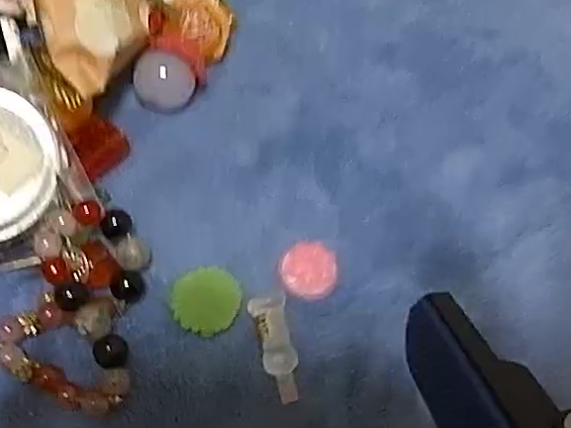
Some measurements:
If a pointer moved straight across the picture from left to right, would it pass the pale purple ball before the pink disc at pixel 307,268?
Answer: yes
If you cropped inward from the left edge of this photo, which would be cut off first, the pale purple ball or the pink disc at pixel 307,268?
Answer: the pale purple ball
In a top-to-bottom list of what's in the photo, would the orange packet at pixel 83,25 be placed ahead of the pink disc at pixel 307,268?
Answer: yes
